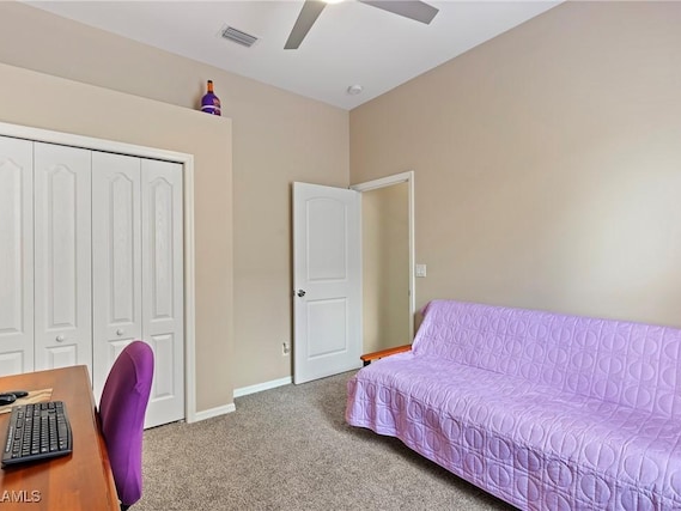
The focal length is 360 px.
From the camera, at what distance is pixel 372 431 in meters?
2.50

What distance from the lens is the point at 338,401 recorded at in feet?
10.1

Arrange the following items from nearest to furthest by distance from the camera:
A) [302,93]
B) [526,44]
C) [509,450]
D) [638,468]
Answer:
1. [638,468]
2. [509,450]
3. [526,44]
4. [302,93]

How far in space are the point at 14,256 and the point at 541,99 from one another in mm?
3431

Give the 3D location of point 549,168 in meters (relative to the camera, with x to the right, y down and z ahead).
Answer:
(1.39, -0.58, 2.40)

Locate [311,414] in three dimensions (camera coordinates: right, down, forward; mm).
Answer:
(-225, 1243, 2824)

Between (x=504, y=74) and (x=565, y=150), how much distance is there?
2.49 ft

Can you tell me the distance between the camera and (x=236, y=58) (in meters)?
3.00

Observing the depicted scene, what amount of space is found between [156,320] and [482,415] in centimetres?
221

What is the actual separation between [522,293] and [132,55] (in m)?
3.38

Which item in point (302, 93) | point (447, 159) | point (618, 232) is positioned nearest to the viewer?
point (618, 232)

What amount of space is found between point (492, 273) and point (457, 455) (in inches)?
53.2

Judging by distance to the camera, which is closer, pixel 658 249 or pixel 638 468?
pixel 638 468

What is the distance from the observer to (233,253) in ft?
10.6

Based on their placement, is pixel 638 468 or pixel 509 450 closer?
pixel 638 468

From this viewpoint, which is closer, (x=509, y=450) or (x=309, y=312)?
(x=509, y=450)

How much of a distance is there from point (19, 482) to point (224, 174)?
7.85ft

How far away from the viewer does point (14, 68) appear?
2.13 m

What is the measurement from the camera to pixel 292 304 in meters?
3.56

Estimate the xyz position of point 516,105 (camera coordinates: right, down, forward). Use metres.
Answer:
(1.25, -1.07, 2.58)

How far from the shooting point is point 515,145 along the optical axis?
8.52 ft

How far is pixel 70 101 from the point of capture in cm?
229

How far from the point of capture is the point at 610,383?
6.18ft
